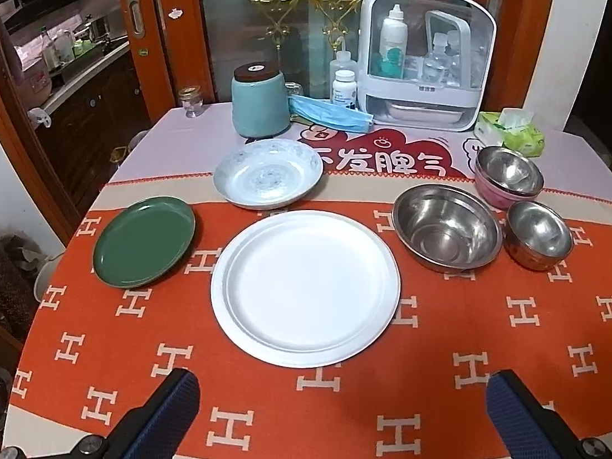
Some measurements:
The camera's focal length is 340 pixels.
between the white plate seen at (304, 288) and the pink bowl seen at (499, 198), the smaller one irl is the pink bowl.
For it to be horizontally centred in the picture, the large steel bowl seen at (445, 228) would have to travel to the left.
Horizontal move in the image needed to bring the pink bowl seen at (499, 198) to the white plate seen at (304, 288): left.
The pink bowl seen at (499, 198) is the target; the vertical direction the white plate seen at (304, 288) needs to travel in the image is up.
